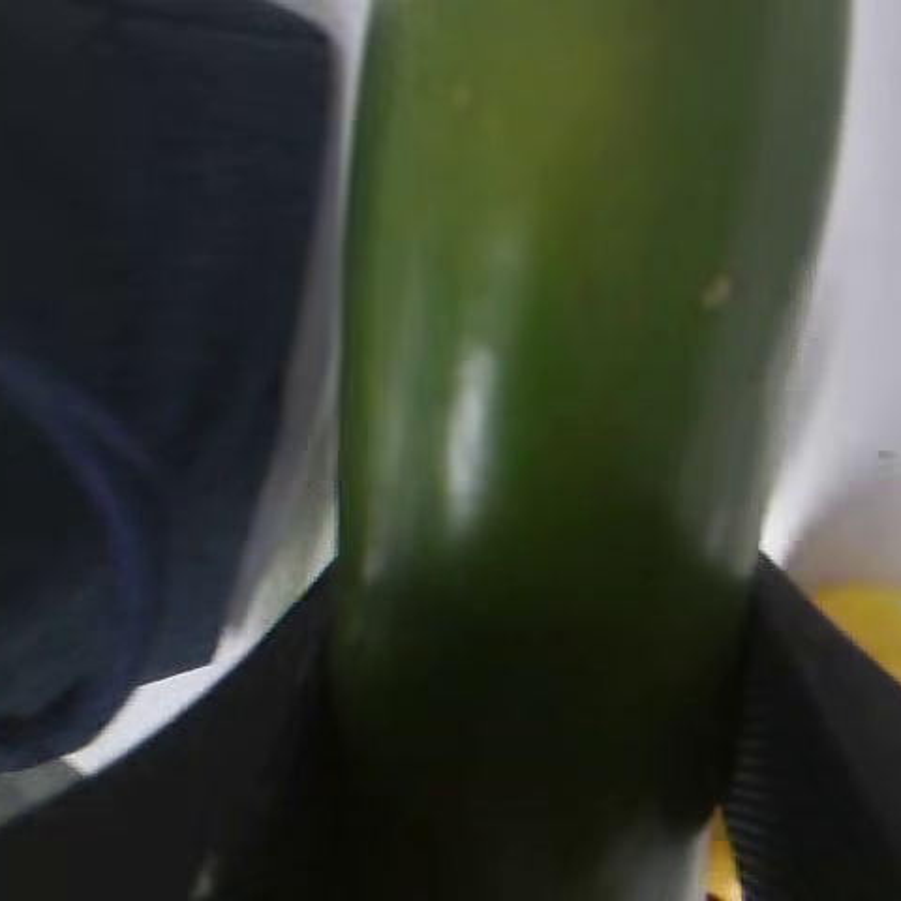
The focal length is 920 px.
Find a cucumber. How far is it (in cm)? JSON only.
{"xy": [592, 177], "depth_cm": 6.7}
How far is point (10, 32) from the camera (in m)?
0.200
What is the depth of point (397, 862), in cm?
8.9
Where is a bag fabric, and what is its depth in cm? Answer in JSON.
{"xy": [137, 145], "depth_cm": 22.4}
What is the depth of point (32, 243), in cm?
20.6
